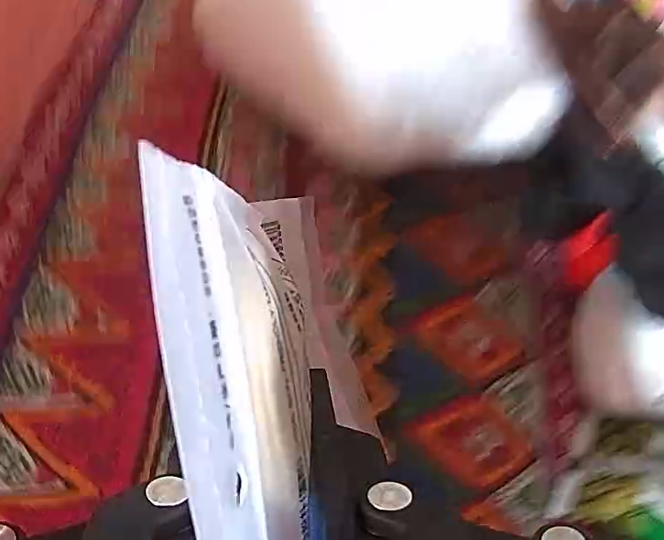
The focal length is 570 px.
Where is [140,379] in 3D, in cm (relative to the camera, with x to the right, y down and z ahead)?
(-6.6, 3.9, 18.7)

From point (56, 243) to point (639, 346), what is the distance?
231mm

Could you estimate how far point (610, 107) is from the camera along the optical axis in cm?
21.3

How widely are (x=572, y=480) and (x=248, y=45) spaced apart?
227 millimetres

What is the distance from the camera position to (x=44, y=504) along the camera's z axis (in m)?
0.15

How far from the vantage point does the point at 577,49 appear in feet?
0.72

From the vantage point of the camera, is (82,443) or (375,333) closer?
(82,443)

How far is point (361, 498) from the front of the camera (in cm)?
8.0

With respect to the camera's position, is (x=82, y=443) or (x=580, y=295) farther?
(x=580, y=295)

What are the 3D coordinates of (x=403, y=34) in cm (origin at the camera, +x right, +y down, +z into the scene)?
(2.9, -9.1, 20.6)

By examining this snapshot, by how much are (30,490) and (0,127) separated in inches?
5.68

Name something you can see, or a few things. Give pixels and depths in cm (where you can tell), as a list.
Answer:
- red patterned cloth [89,275]: 20.1 cm
- clear plastic zip bag [225,313]

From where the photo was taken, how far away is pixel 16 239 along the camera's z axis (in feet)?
0.65

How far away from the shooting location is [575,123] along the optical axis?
0.710ft

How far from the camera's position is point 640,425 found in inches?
8.50

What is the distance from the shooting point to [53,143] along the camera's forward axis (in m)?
0.23

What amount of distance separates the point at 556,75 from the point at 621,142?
1.62 inches
